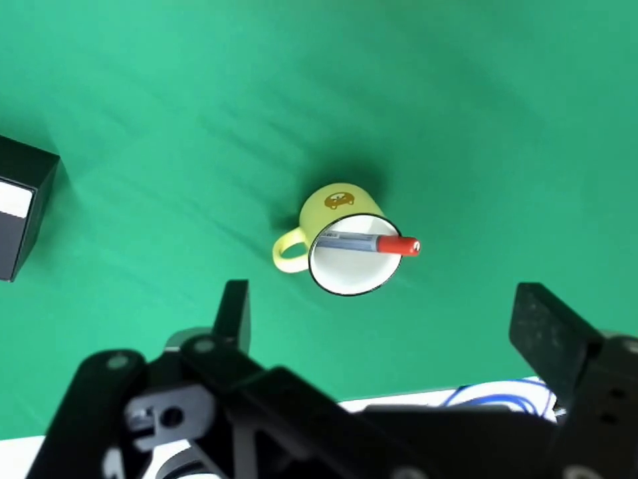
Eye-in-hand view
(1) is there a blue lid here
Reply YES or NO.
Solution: NO
(2) is there a marker here
Reply YES or NO.
Solution: YES
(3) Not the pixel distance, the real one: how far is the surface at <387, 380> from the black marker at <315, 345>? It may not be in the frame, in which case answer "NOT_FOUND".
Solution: NOT_FOUND
